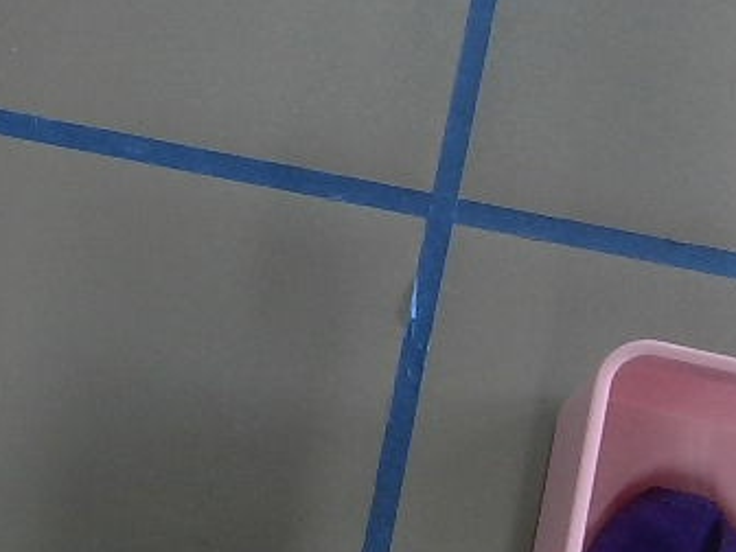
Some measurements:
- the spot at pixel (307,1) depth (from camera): 40.1 cm
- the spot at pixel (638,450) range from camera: 37.0 cm
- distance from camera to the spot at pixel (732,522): 36.6 cm
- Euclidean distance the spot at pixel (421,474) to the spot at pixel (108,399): 11.9 cm
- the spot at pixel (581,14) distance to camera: 39.9 cm
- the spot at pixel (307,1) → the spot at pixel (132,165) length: 9.5 cm
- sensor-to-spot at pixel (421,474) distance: 37.4 cm
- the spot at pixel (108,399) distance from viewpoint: 37.9 cm
